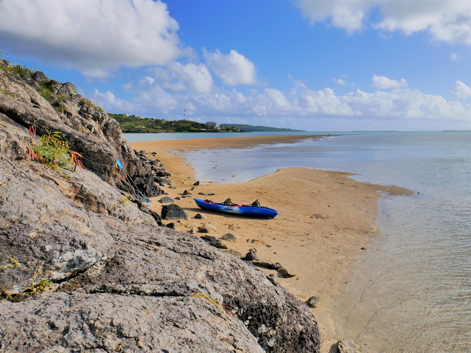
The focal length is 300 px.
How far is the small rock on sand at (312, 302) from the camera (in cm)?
687.1
